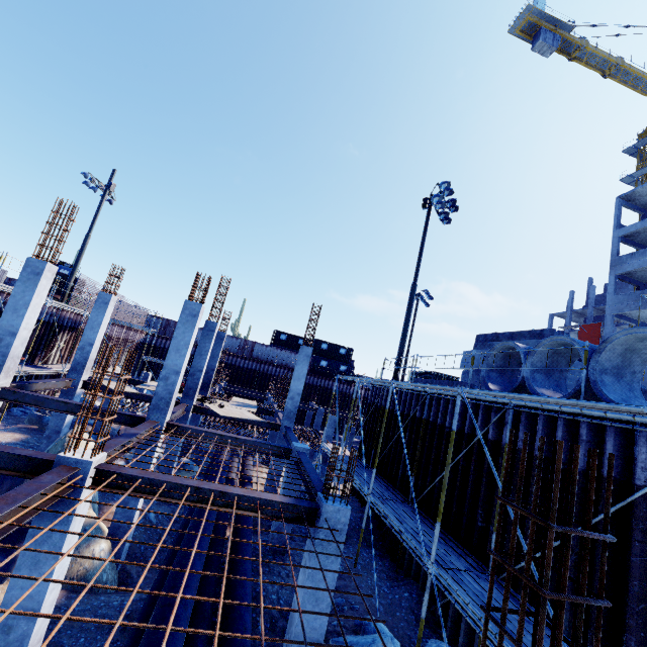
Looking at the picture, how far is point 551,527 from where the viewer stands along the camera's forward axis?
2.12 meters

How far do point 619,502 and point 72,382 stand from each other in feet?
61.6

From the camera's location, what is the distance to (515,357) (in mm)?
10422

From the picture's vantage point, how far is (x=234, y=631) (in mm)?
6477

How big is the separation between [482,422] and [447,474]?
2.46 metres

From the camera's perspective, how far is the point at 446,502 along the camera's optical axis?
9.70 meters

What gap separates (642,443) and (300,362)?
13.2m

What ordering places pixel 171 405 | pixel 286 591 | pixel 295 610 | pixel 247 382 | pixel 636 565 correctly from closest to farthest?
pixel 295 610
pixel 636 565
pixel 286 591
pixel 171 405
pixel 247 382

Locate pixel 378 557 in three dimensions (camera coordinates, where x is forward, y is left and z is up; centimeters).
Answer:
(1168, -199, -845)

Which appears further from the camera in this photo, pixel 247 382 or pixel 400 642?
pixel 247 382

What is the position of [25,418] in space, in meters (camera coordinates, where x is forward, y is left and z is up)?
(19.30, 17.76, -5.64)

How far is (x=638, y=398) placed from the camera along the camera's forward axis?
277 inches

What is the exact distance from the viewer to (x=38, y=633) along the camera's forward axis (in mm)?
5617

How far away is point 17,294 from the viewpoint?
10.3 metres

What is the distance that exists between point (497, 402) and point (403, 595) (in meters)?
6.29

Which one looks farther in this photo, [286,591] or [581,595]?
[286,591]

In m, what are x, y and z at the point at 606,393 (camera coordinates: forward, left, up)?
(6.77, -5.91, -1.47)

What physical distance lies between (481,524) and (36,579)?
29.2 ft

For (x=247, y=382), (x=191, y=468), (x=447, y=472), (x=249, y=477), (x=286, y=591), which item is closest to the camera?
(x=447, y=472)

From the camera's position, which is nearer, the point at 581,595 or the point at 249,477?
the point at 581,595

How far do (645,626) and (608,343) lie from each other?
4811 millimetres

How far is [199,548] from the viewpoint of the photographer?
25.7 ft

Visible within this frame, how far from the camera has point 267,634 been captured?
25.5 feet
